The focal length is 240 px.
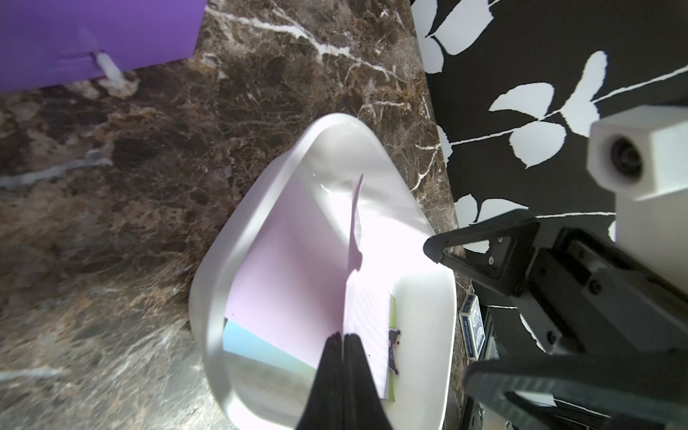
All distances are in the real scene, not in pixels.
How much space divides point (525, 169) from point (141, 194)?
0.585 m

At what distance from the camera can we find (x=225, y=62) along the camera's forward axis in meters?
0.166

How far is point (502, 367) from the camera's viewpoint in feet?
0.328

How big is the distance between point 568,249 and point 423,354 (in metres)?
0.158

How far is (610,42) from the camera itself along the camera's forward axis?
35.2 centimetres

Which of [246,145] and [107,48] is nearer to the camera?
[107,48]

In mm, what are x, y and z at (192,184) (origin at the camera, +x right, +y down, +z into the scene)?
(-87, -14, 144)

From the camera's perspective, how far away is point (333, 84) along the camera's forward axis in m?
0.248

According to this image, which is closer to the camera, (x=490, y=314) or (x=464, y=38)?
(x=464, y=38)

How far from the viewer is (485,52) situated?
443 mm

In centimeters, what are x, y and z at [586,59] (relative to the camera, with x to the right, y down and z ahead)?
(38.6, -21.6, 37.2)

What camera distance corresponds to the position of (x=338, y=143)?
6.73 inches

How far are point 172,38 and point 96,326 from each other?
13.5cm

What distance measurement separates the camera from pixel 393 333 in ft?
0.880

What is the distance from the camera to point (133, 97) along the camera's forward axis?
12.7 cm

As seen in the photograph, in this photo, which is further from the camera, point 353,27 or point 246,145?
point 353,27

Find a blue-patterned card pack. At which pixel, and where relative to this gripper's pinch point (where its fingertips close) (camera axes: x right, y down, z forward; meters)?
(470, 327), offset (0.247, 0.156, 0.353)

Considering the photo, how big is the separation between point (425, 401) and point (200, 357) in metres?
0.202
